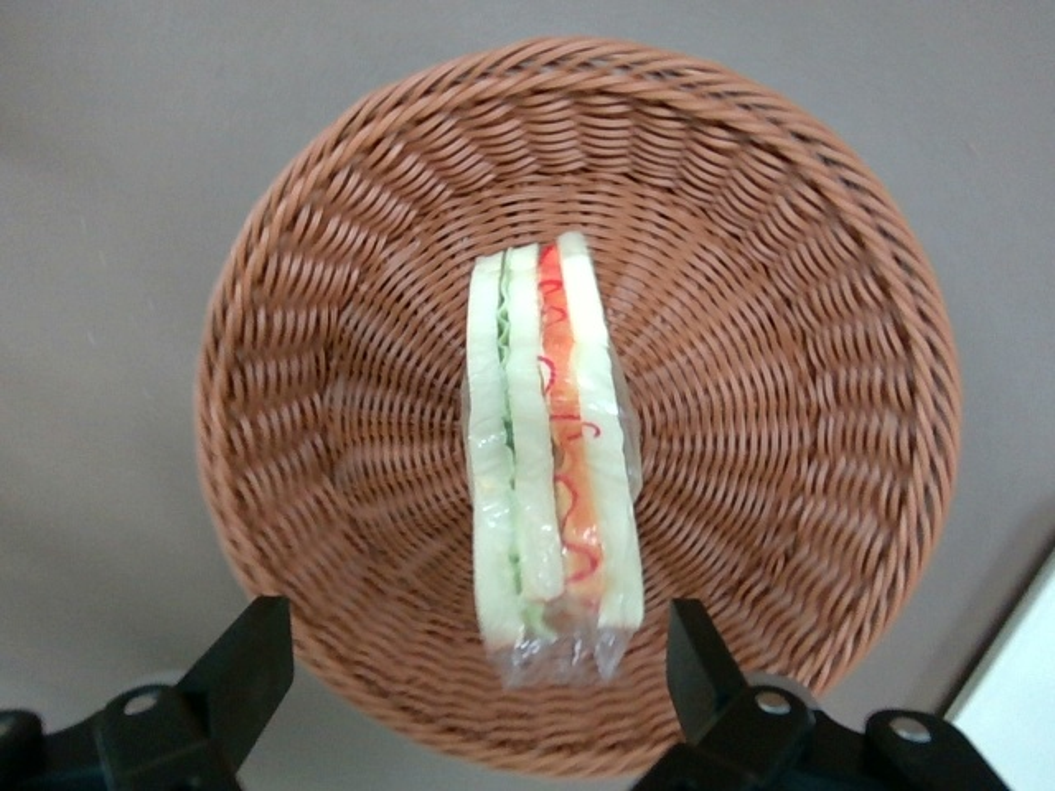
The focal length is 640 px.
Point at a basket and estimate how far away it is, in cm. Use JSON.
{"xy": [775, 330], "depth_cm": 27.3}
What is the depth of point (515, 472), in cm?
19.9
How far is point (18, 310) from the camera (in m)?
0.307
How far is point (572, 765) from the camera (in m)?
0.275
